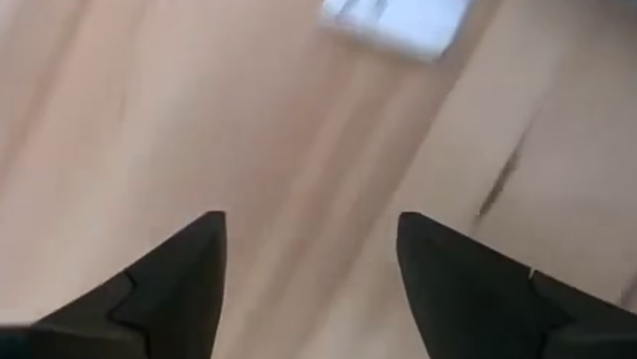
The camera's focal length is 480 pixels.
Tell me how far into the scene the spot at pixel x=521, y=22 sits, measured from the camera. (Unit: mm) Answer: I'd say 126 mm.
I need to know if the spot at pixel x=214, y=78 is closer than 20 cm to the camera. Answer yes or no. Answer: yes
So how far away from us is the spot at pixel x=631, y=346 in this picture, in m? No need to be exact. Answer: Its depth is about 0.05 m.
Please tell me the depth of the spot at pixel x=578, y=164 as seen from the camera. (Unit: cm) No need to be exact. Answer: About 13 cm from the camera.
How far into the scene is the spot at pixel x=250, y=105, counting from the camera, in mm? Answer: Depth: 139 mm.
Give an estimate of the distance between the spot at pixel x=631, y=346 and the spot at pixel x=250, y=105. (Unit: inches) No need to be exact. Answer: Estimated: 4 in.
